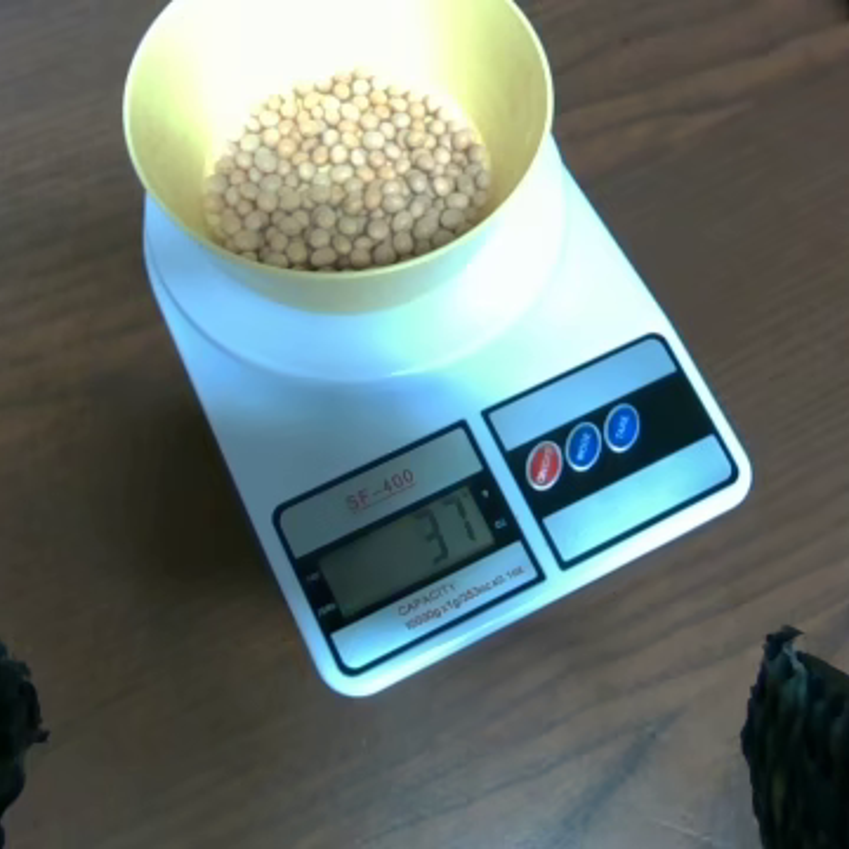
Input: Please say distance from gripper finger tip until the display near [416, 541].
(A) 27 cm
(B) 14 cm
Output: B
